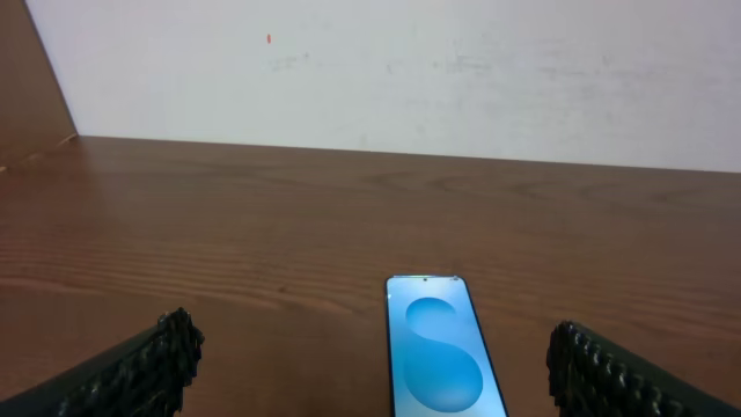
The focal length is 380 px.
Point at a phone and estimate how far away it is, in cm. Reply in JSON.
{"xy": [444, 378], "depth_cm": 26.1}
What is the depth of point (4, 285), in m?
0.335
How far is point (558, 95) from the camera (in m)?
0.559
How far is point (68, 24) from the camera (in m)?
0.548
